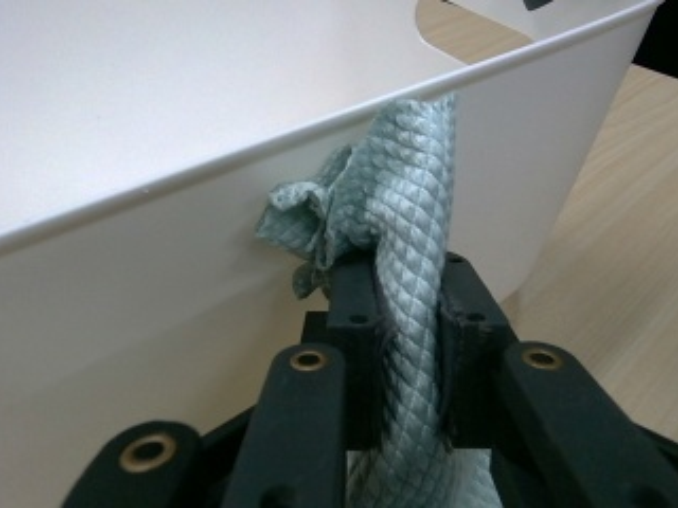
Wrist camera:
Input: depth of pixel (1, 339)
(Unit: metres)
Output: Around 0.092 m.
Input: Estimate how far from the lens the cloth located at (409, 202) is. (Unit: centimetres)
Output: Roughly 9.0 cm from the viewpoint.
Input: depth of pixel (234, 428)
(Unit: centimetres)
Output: The camera is 6.8 cm from pixel (234, 428).
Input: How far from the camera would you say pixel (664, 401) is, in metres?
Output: Depth: 0.197 m.
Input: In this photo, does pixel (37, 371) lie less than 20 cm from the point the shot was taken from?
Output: yes
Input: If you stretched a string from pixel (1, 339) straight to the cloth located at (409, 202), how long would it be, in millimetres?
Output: approx 84 mm
